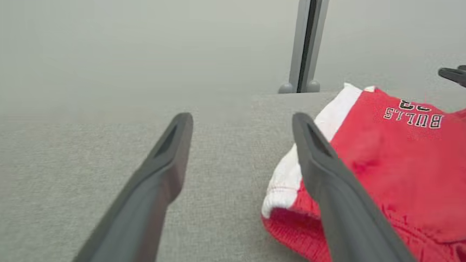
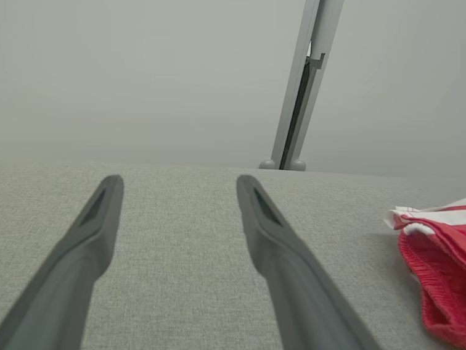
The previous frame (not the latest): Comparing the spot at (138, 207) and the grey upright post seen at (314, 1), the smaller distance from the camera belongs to the spot at (138, 207).
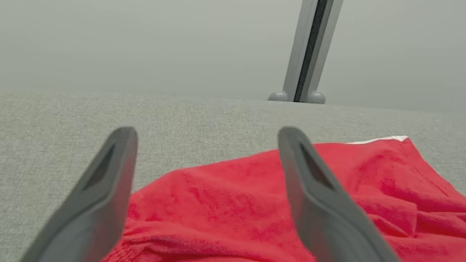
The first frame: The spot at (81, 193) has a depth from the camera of 237 mm.
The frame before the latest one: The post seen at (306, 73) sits 726 mm from the camera.
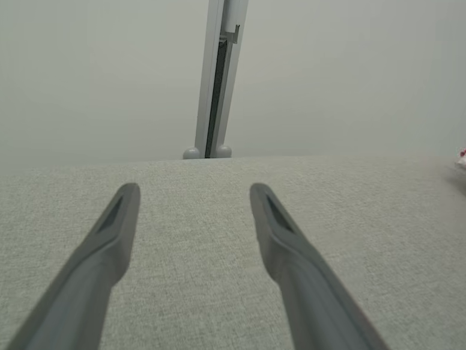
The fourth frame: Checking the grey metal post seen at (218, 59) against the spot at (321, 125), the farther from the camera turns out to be the spot at (321, 125).
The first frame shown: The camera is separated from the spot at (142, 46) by 627 mm.
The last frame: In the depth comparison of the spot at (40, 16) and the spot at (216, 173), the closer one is the spot at (216, 173).
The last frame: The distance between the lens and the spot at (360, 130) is 840 mm.
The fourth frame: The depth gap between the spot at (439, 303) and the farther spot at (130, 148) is 423 mm.
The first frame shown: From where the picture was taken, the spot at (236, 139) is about 299 mm away.
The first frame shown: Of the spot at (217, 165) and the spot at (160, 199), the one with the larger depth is the spot at (217, 165).
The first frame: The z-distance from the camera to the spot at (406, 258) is 56 mm.
